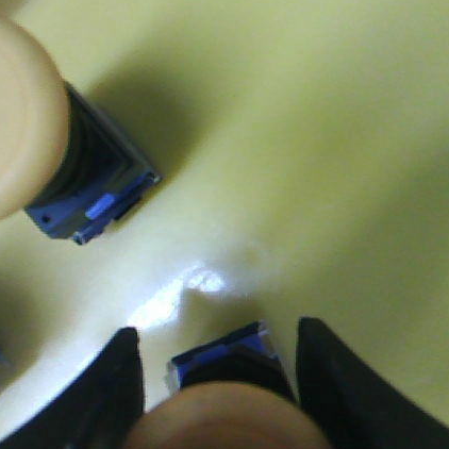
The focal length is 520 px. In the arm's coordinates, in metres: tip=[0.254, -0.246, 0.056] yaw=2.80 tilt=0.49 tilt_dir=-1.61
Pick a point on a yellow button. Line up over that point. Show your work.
Yellow button: pixel (230, 431)
Where the gripper would land: (224, 363)
Gap right in the image ≈ 0.006 m
Gap up in the image ≈ -0.003 m
Image right, in the arm's axes = (cos(yaw), sin(yaw)) = (cos(2.80), sin(2.80)) = (-0.942, 0.335)
Image up, in the arm's axes = (-sin(yaw), cos(yaw)) = (-0.335, -0.942)
Move = gap right × image right + gap up × image up = 0.006 × (-0.942, 0.335) + (-0.003) × (-0.335, -0.942) = (-0.005, 0.005) m
Goal = tip + move = (0.254, -0.246) + (-0.005, 0.005) = (0.249, -0.241) m
Length of the move = √((-0.005)² + 0.005²) = 0.007 m
Lined up already (within 0.02 m)? 0.007 < 0.02, so yes
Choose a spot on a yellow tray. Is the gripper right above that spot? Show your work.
Yellow tray: pixel (358, 159)
Where the gripper would land: (224, 363)
Gap right in the image ≈ 0.037 m
Gap up in the image ≈ 0.056 m
Image right, in the arm's axes = (cos(yaw), sin(yaw)) = (cos(2.80), sin(2.80)) = (-0.942, 0.335)
Image up, in the arm's axes = (-sin(yaw), cos(yaw)) = (-0.335, -0.942)
Move = gap right × image right + gap up × image up = 0.037 × (-0.942, 0.335) + 0.056 × (-0.335, -0.942) = (-0.054, -0.040) m
Goal = tip + move = (0.254, -0.246) + (-0.054, -0.040) = (0.200, -0.286) m
Length of the move = √((-0.054)² + (-0.040)²) = 0.067 m
Lined up (within 0.02 m)? 0.067 ≥ 0.02, so no
